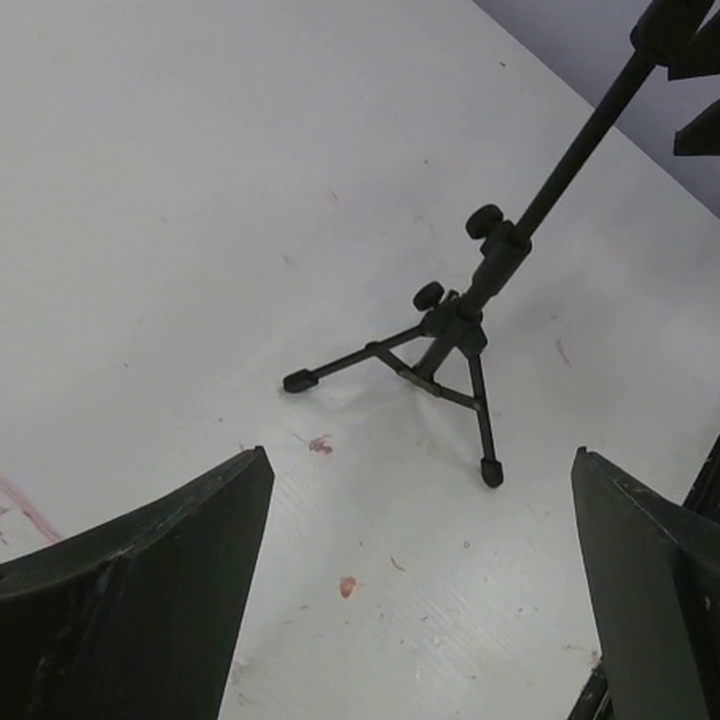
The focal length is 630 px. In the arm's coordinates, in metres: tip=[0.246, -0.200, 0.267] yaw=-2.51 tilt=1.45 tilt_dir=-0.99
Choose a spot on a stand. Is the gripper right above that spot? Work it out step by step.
Stand: pixel (508, 238)
Going straight down, the gripper lands at: (277, 650)
Error right in the picture: about 0.072 m
Error up in the picture: about 0.179 m
Picture right, in the arm's axes = (cos(yaw), sin(yaw)) = (cos(-2.51), sin(-2.51)) = (-0.807, -0.590)
Picture up, in the arm's axes = (-sin(yaw), cos(yaw)) = (0.590, -0.807)
Move = error right * picture right + error up * picture up = 0.072 * (-0.807, -0.590) + 0.179 * (0.590, -0.807) = (0.048, -0.187) m
New position = tip + move = (0.246, -0.200) + (0.048, -0.187) = (0.294, -0.387) m
Length of the move = sqrt(0.048^2 + (-0.187)^2) = 0.193 m
Lined up (within 0.02 m)? 0.193 >= 0.02, so no
